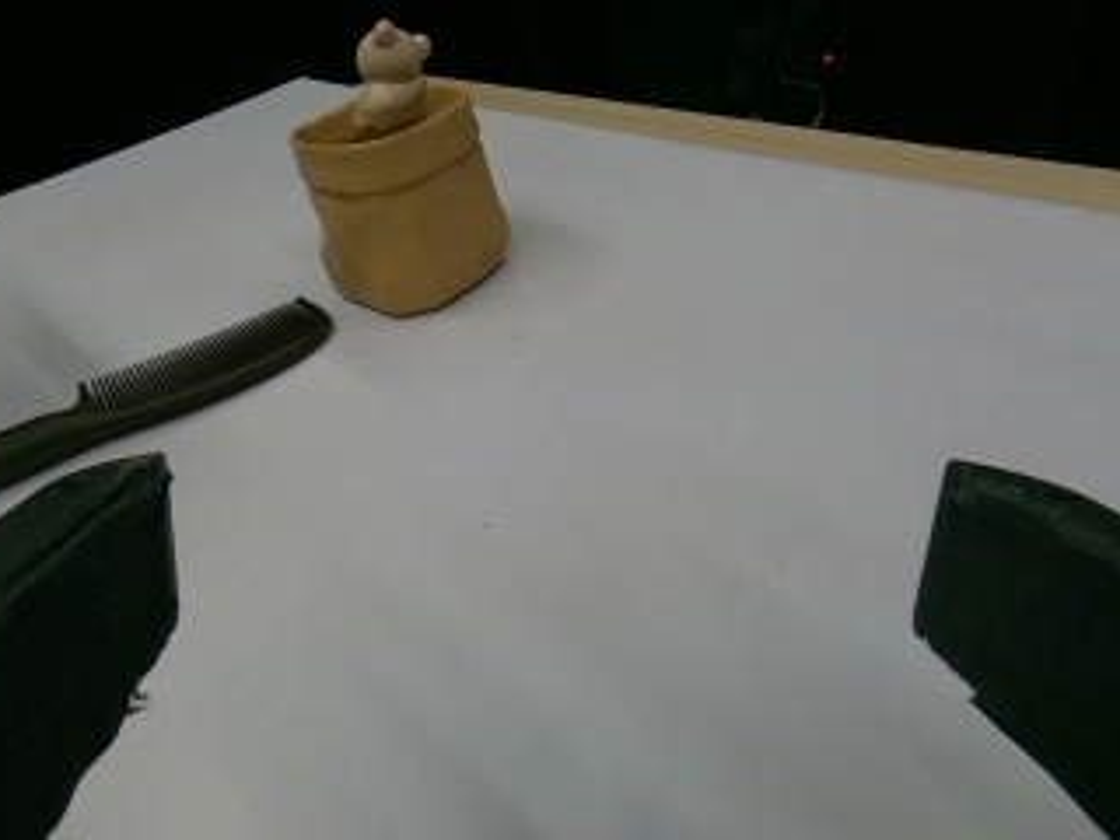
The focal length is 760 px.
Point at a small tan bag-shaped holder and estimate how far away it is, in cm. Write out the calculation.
Pixel: (404, 197)
Edges: (386, 136), (434, 308)
Size in pixels = √((434 − 386)² + (308 − 136)²) = 179 px
Actual size ≈ 7.3 cm
Distance = focal length × actual size / size in pixels = 760 × 7.3 / 179 = 31.0 cm
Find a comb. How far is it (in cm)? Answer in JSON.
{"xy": [229, 358], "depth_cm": 31.8}
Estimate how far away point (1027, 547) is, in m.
0.070
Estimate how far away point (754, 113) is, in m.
1.456
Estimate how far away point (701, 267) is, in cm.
32.6
